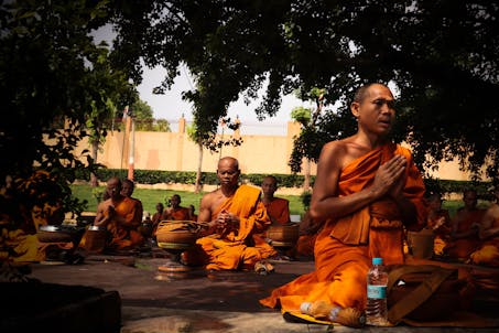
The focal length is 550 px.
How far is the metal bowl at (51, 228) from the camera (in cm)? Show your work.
Opposite edges: (39, 228), (61, 229)
Real span ~ 30.7 cm
Span in the image = sqrt((61 - 39)**2 + (229 - 228)**2) = 22 px
Distance from the camera = focal length * real span / span in the image = 550 * 30.7 / 22 = 767.5 cm
